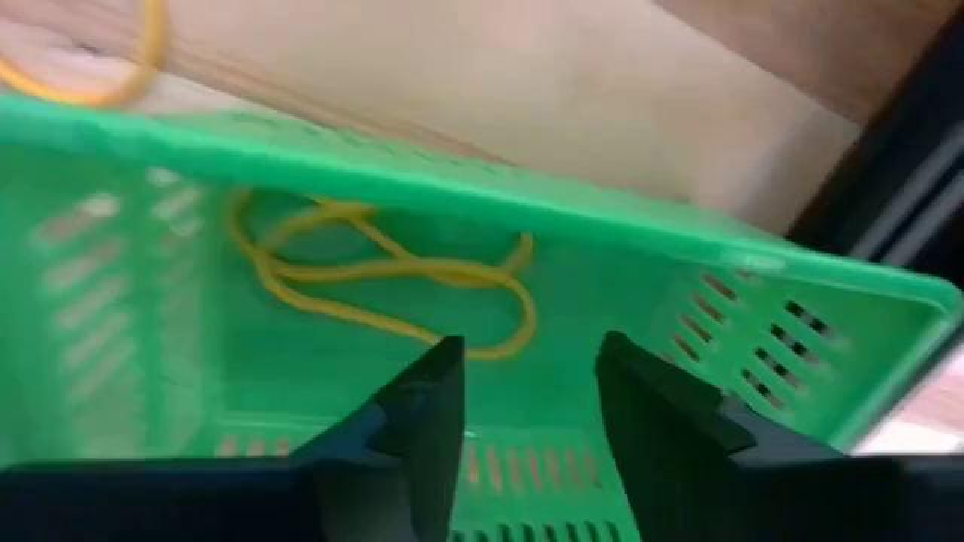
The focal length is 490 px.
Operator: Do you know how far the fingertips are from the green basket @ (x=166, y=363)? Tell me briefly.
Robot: Measured at the fingertips, my distance to the green basket @ (x=166, y=363) is 79 millimetres.
